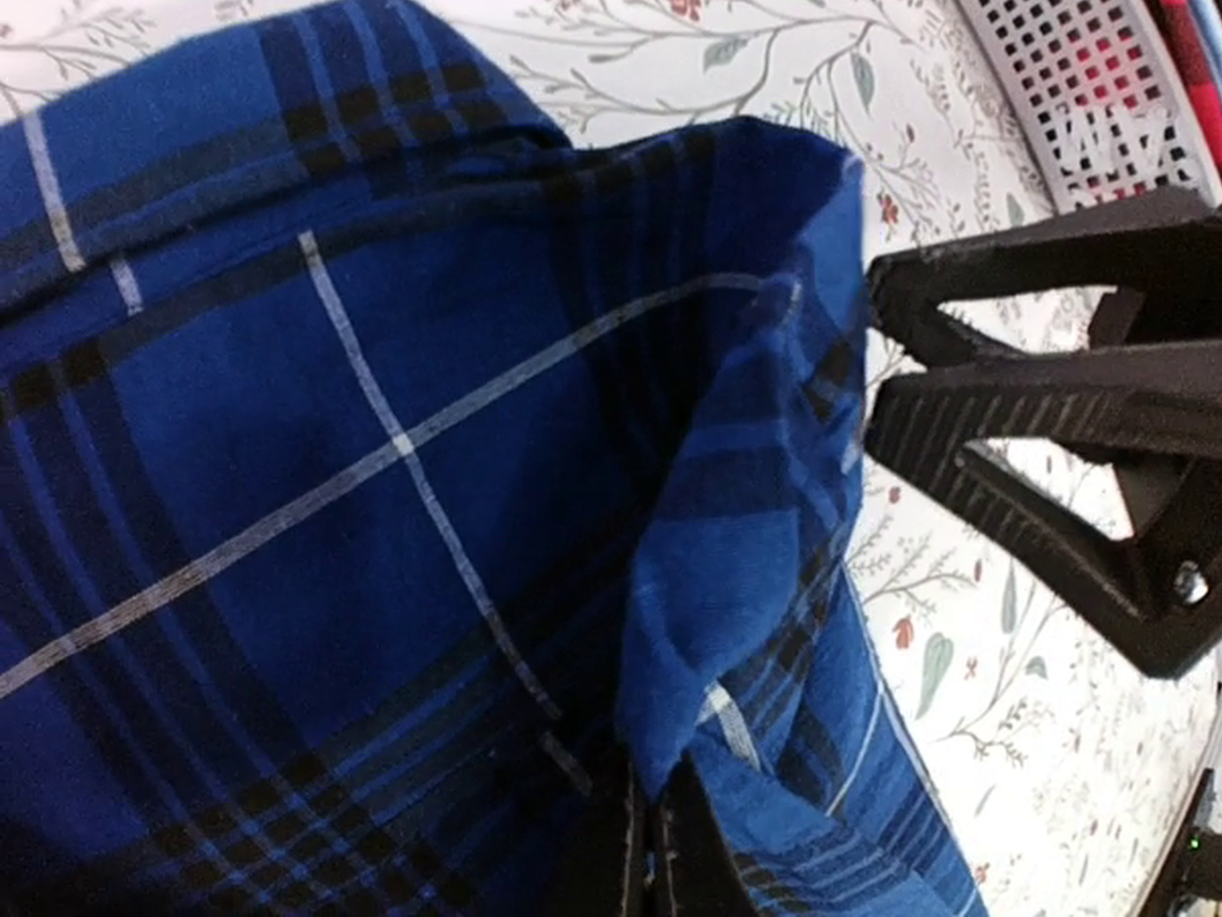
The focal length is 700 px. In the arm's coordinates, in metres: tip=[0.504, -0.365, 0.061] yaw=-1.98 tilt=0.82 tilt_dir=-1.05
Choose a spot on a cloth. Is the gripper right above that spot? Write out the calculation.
Cloth: at (1184, 29)
Where the gripper would land: (528, 710)
Offset right in the image ≈ 0.234 m
Offset up in the image ≈ 0.237 m
Image right, in the arm's axes = (cos(yaw), sin(yaw)) = (cos(-1.98), sin(-1.98)) = (-0.398, -0.917)
Image up, in the arm's axes = (-sin(yaw), cos(yaw)) = (0.917, -0.398)
Move = offset right × image right + offset up × image up = 0.234 × (-0.398, -0.917) + 0.237 × (0.917, -0.398) = (0.124, -0.309) m
New position = tip + move = (0.504, -0.365) + (0.124, -0.309) = (0.628, -0.674) m
Distance to move = √(0.124² + (-0.309)²) = 0.333 m
Lined up (within 0.02 m)? 0.333 ≥ 0.02, so no
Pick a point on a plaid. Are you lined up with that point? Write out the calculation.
Plaid: at (432, 433)
Where the gripper would land: (528, 710)
Offset right in the image ≈ -0.021 m
Offset up in the image ≈ 0.054 m
Image right, in the arm's axes = (cos(yaw), sin(yaw)) = (cos(-1.98), sin(-1.98)) = (-0.398, -0.917)
Image up, in the arm's axes = (-sin(yaw), cos(yaw)) = (0.917, -0.398)
Move = offset right × image right + offset up × image up = -0.021 × (-0.398, -0.917) + 0.054 × (0.917, -0.398) = (0.058, -0.002) m
New position = tip + move = (0.504, -0.365) + (0.058, -0.002) = (0.562, -0.367) m
Distance to move = √(0.058² + (-0.002)²) = 0.058 m
Lined up (within 0.02 m)? 0.058 ≥ 0.02, so no
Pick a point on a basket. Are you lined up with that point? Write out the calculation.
Basket: at (1056, 11)
Where the gripper would land: (528, 710)
Offset right in the image ≈ 0.240 m
Offset up in the image ≈ 0.283 m
Image right, in the arm's axes = (cos(yaw), sin(yaw)) = (cos(-1.98), sin(-1.98)) = (-0.398, -0.917)
Image up, in the arm's axes = (-sin(yaw), cos(yaw)) = (0.917, -0.398)
Move = offset right × image right + offset up × image up = 0.240 × (-0.398, -0.917) + 0.283 × (0.917, -0.398) = (0.164, -0.333) m
New position = tip + move = (0.504, -0.365) + (0.164, -0.333) = (0.668, -0.698) m
Distance to move = √(0.164² + (-0.333)²) = 0.371 m
Lined up (within 0.02 m)? 0.371 ≥ 0.02, so no
